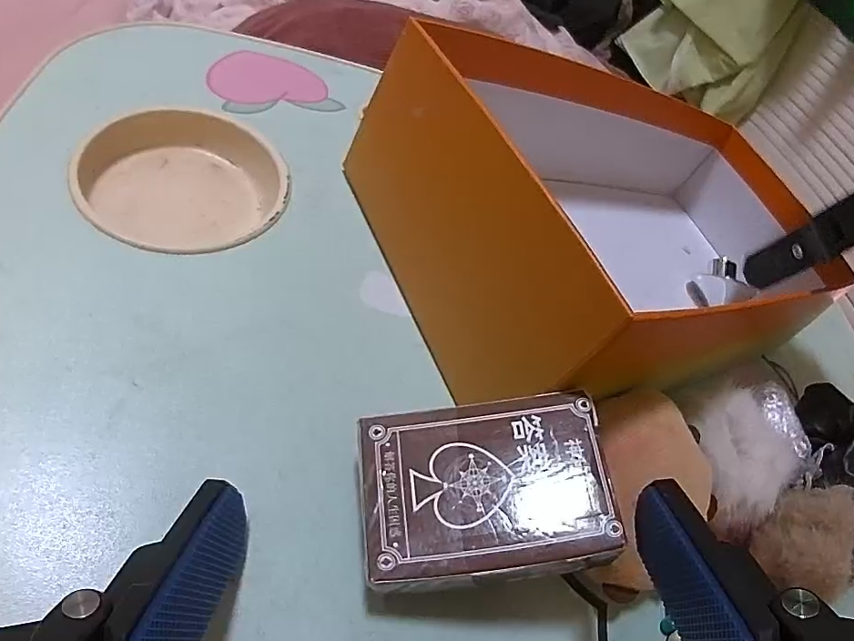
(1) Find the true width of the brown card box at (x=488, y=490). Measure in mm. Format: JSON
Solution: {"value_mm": 54}
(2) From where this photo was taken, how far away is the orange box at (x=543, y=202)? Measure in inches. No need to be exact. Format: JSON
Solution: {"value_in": 5}
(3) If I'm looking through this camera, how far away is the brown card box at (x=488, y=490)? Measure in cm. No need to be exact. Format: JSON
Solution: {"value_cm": 12}
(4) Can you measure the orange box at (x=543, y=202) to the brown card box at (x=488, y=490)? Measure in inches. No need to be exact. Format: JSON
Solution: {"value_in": 3}
